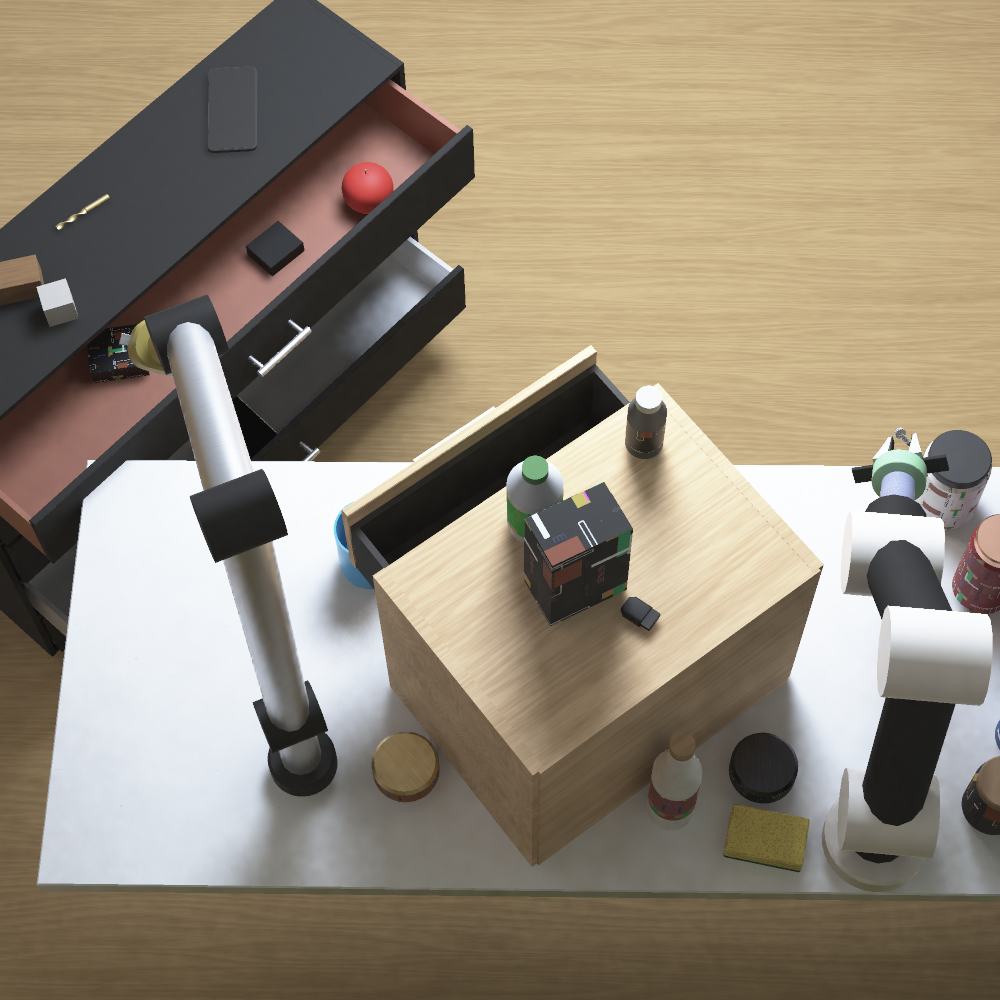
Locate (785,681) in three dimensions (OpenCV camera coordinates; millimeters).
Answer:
(370, 235, 2672)

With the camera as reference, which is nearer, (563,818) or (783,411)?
(563,818)

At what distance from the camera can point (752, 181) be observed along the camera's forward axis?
3807 mm

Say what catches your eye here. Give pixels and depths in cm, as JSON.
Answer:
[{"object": "bottle", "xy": [674, 784], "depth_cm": 245.4}, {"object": "plug", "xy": [639, 613], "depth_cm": 233.6}]

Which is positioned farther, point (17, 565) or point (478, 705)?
point (17, 565)

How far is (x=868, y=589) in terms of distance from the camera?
2420mm

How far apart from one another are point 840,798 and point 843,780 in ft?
0.092

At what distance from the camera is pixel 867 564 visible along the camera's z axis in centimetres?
239.8

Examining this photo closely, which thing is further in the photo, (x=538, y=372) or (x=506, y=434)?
(x=538, y=372)

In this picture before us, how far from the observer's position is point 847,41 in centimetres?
395.2

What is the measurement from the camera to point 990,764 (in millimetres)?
2520

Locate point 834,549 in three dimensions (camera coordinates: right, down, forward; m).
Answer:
(0.449, 0.066, 2.763)

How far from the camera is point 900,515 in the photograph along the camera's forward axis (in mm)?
2441

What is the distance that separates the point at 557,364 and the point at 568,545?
145.1cm

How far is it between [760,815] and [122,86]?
2077 millimetres

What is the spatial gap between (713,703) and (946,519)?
0.458m

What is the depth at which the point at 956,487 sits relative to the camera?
2667 mm

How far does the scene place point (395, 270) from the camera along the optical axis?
11.651 feet
